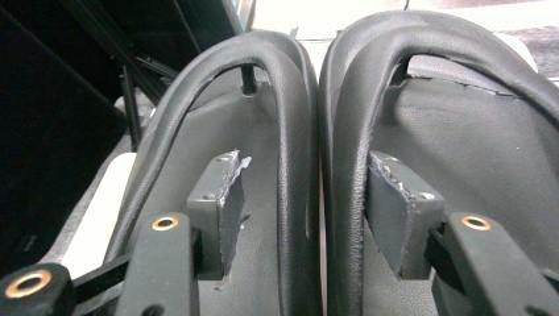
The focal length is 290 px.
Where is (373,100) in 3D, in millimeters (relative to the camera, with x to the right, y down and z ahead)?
(38, -23, 116)

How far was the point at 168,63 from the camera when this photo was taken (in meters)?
1.18

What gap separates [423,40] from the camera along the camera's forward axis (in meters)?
0.13

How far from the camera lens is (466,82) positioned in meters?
0.16

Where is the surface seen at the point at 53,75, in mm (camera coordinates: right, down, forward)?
(-744, -271, 938)

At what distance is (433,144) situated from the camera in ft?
0.50

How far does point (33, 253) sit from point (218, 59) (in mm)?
1196

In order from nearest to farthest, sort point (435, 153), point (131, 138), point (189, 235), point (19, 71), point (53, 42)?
point (189, 235)
point (435, 153)
point (19, 71)
point (53, 42)
point (131, 138)

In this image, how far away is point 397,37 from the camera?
12.7 centimetres

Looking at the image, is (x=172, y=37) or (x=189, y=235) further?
(x=172, y=37)

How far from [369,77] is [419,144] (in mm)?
55

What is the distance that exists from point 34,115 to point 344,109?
3.690 feet

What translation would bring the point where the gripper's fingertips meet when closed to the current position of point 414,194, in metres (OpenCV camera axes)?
(0.025, 0.003, -0.041)

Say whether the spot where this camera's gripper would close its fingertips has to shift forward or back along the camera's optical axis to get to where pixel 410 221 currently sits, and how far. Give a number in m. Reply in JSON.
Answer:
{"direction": "back", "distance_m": 0.041}

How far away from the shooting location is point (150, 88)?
1258 millimetres

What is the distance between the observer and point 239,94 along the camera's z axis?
0.652ft

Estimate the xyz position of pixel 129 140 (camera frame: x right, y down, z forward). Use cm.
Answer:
(-64.0, -7.5, 122.6)

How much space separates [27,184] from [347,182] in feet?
3.85

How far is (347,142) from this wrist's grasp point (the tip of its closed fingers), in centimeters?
2.3

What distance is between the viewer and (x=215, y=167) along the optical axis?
8.9 centimetres

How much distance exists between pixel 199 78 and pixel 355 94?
9.0 cm

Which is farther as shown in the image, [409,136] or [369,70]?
[409,136]

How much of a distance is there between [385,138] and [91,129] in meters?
1.21

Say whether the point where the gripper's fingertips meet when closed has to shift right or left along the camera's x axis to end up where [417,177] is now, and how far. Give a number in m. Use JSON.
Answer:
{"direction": "right", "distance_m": 0.030}

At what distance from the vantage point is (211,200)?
0.07m

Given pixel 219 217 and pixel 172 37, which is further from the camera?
pixel 172 37

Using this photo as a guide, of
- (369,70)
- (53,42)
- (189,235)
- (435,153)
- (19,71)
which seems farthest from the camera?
(53,42)
